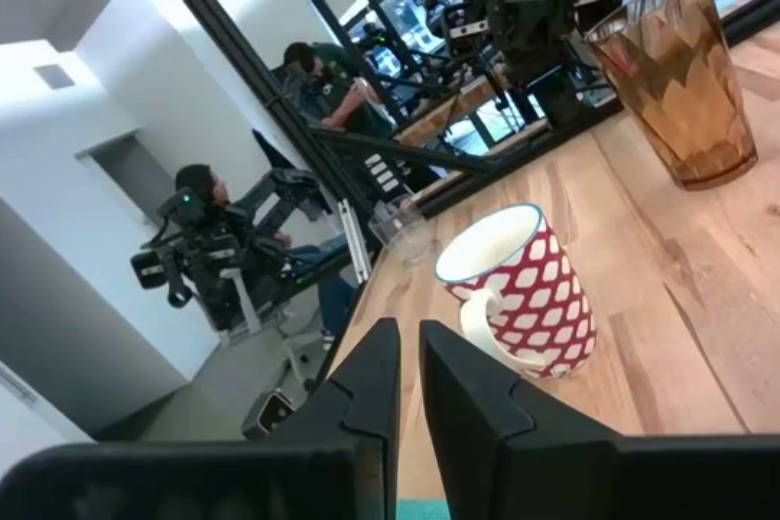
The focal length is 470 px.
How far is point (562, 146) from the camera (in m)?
0.682
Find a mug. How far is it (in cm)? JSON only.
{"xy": [503, 269], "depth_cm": 28.8}
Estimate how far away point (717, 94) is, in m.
0.355
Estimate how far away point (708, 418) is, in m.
0.244
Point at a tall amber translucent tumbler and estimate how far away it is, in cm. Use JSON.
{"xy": [657, 44], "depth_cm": 33.9}
